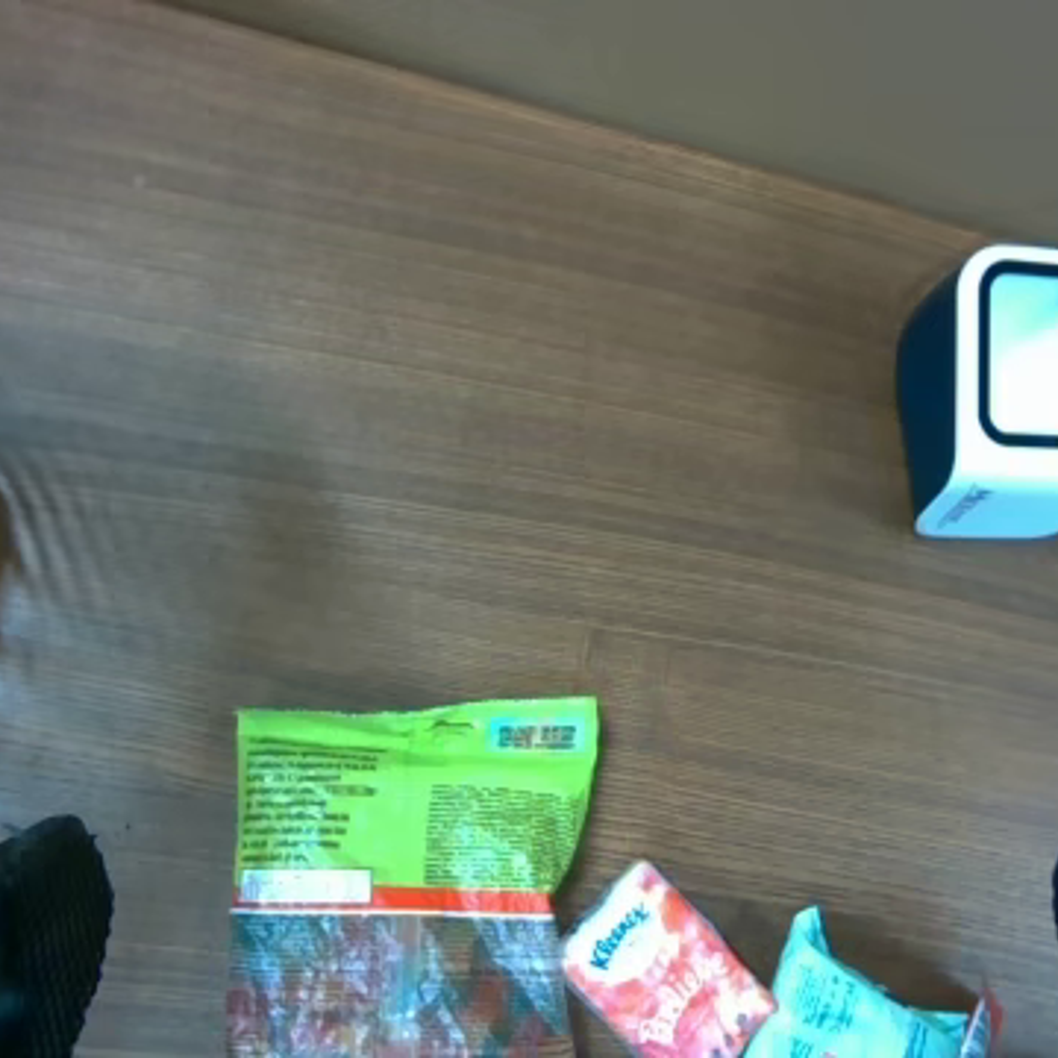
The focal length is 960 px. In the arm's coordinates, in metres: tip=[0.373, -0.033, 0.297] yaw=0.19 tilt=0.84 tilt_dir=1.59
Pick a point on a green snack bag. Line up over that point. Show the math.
Green snack bag: at (412, 809)
Going straight down, the gripper lands at: (440, 890)
Offset right in the picture ≈ -0.013 m
Offset up in the picture ≈ 0.029 m
Picture right, in the arm's axes = (cos(yaw), sin(yaw)) = (cos(0.19), sin(0.19)) = (0.982, 0.189)
Picture up, in the arm's axes = (-sin(yaw), cos(yaw)) = (-0.189, 0.982)
Move = offset right × picture right + offset up × picture up = -0.013 × (0.982, 0.189) + 0.029 × (-0.189, 0.982) = (-0.018, 0.026) m
New position = tip + move = (0.373, -0.033) + (-0.018, 0.026) = (0.355, -0.007) m
Length of the move = √((-0.018)² + 0.026²) = 0.032 m
Lined up already (within 0.02 m)? 0.032 ≥ 0.02, so no
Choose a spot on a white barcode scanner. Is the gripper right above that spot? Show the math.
White barcode scanner: at (1012, 348)
Going straight down, the gripper lands at: (440, 890)
Offset right in the picture ≈ 0.239 m
Offset up in the picture ≈ 0.231 m
Picture right, in the arm's axes = (cos(yaw), sin(yaw)) = (cos(0.19), sin(0.19)) = (0.982, 0.189)
Picture up, in the arm's axes = (-sin(yaw), cos(yaw)) = (-0.189, 0.982)
Move = offset right × picture right + offset up × picture up = 0.239 × (0.982, 0.189) + 0.231 × (-0.189, 0.982) = (0.191, 0.272) m
New position = tip + move = (0.373, -0.033) + (0.191, 0.272) = (0.564, 0.239) m
Length of the move = √(0.191² + 0.272²) = 0.332 m
Lined up (within 0.02 m)? 0.332 ≥ 0.02, so no
